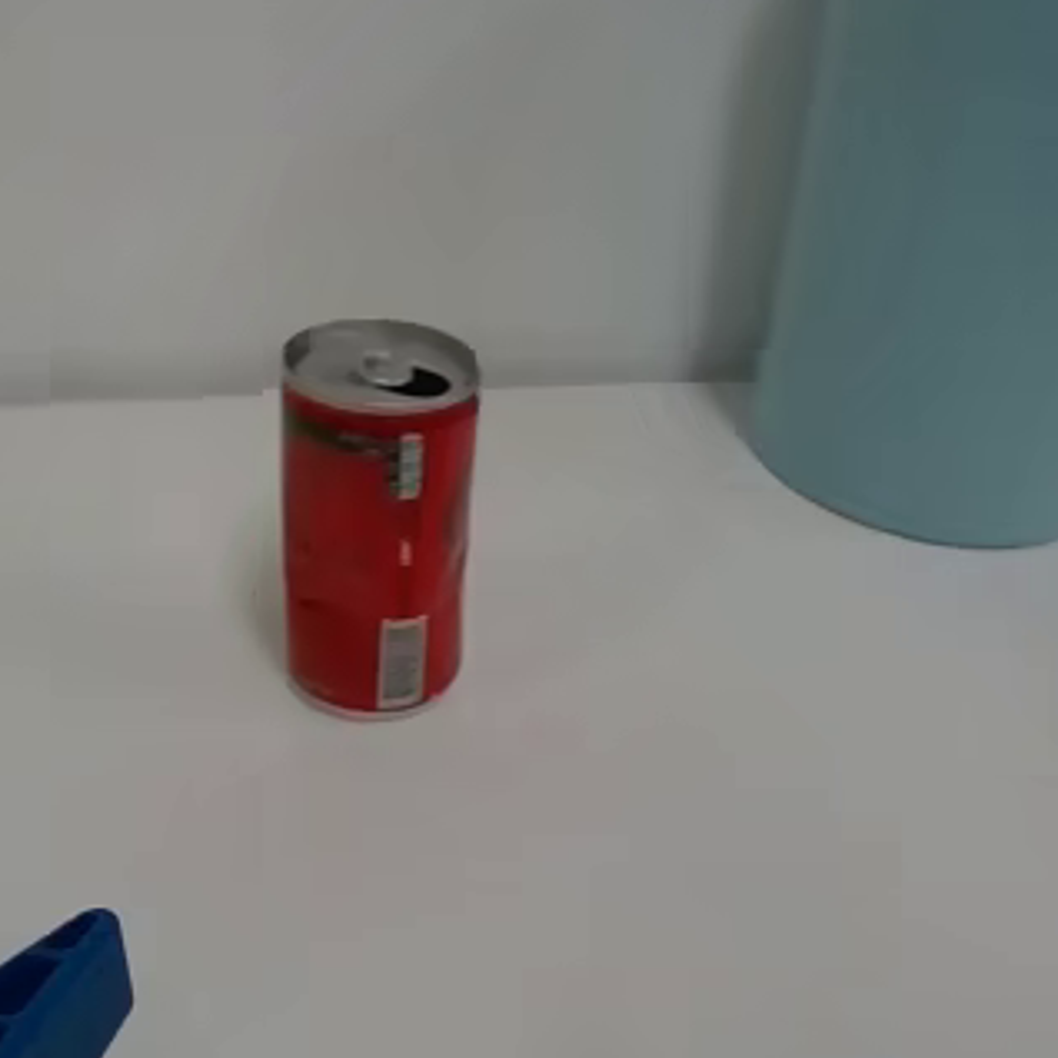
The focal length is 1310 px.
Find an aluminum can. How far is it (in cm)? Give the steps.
Location: (374, 520)
Opposite edges: (380, 321), (380, 716)
Apparent span = 716 - 321 = 395 px
Actual span ≈ 11.0 cm
Distance = focal length × actual span / apparent span = 1310 × 11.0 / 395 = 36.5 cm
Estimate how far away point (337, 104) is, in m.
0.492
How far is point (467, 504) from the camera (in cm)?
35.5
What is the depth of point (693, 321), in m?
0.589
